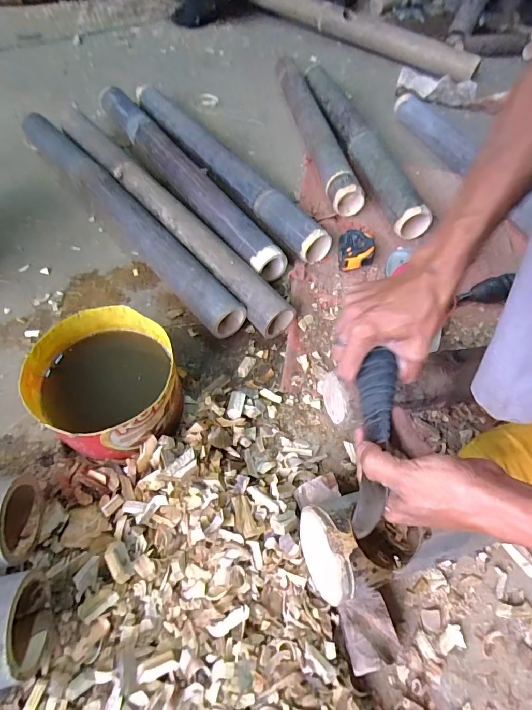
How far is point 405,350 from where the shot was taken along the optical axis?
32.4 centimetres

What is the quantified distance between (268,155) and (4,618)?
0.848 m

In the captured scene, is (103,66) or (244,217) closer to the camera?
(244,217)

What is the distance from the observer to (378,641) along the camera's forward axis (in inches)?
13.08

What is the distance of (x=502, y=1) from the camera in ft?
4.015

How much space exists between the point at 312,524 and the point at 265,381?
0.213 metres

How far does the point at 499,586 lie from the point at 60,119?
40.98 inches

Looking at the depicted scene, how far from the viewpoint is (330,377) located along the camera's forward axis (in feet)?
1.497

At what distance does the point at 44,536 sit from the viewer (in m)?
0.381

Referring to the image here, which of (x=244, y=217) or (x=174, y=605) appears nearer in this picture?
(x=174, y=605)

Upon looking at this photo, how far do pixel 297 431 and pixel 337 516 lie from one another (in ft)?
0.517

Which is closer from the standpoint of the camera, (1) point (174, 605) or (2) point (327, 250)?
(1) point (174, 605)

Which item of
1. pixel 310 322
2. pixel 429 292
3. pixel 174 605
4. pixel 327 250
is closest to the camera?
pixel 429 292

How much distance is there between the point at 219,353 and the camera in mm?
537

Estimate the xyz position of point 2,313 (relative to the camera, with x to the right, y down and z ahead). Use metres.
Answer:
(-0.370, -0.058, 0.543)

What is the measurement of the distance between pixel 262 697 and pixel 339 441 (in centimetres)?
25.1

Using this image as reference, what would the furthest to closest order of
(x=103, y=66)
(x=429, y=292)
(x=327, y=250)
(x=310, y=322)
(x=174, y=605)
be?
(x=103, y=66), (x=327, y=250), (x=310, y=322), (x=174, y=605), (x=429, y=292)

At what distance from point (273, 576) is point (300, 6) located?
1.633m

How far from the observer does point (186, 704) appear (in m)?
0.306

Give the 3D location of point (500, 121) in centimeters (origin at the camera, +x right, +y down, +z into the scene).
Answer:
(18.5, -18.4, 30.5)

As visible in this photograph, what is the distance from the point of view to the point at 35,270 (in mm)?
598

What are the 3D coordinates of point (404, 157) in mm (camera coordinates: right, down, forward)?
(287, -408, 803)

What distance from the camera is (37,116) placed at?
0.794m
